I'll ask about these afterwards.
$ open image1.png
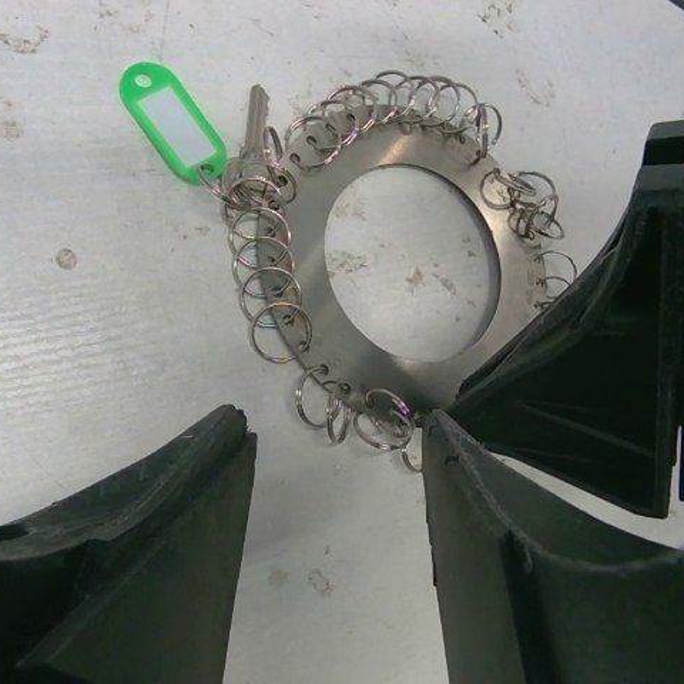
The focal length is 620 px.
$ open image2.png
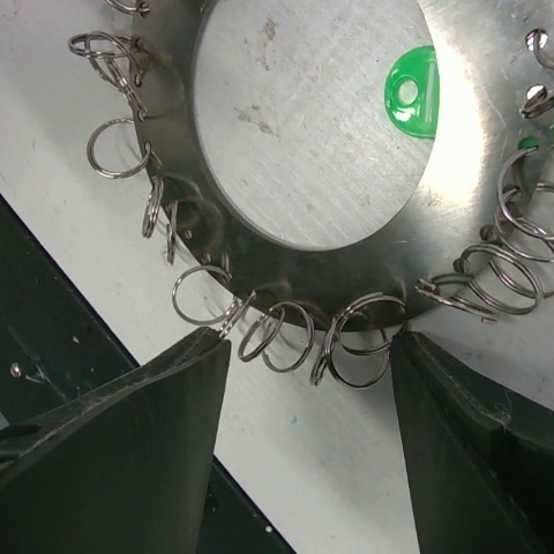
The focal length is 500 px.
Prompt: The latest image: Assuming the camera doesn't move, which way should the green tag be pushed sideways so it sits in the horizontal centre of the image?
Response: left

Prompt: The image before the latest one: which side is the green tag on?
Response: left

